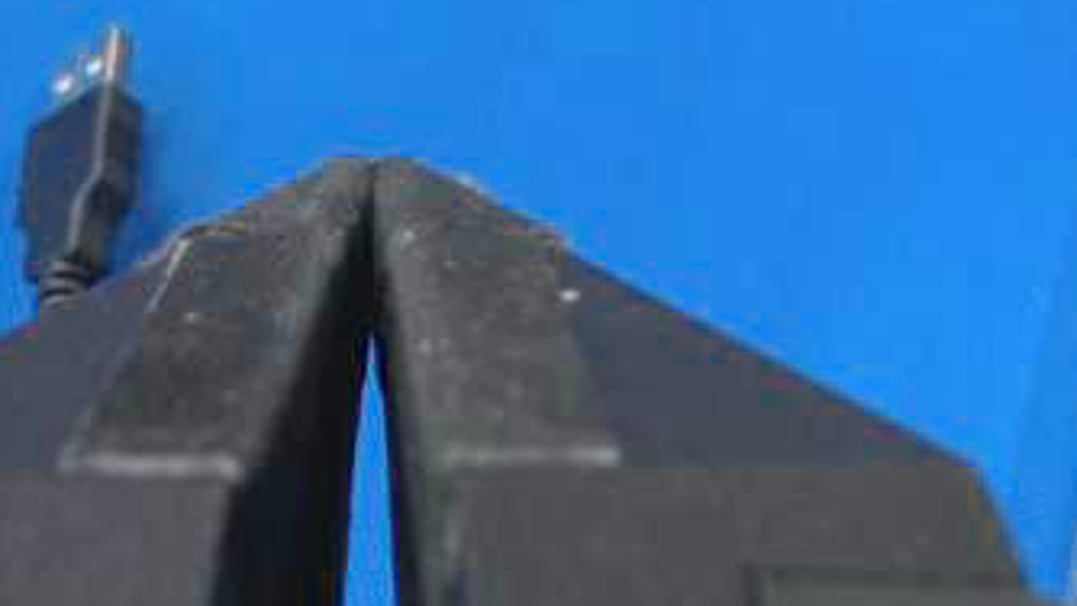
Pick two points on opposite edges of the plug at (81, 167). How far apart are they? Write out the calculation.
Physical size ≈ 1.7 cm
Edges: (22, 160), (141, 175)
Apparent size = √((141 - 22)² + (175 - 160)²) = 120 px
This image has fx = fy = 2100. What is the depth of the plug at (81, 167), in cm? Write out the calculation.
Depth = focal length · physical size / apparent size = 2100 · 1.7 / 120 = 29.8 cm
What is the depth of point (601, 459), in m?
0.083
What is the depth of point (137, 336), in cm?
10.4
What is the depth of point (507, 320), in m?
0.106
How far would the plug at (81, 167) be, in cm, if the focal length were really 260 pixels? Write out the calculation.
Depth = focal length · physical size / apparent size = 260 · 1.7 / 120 = 3.7 cm
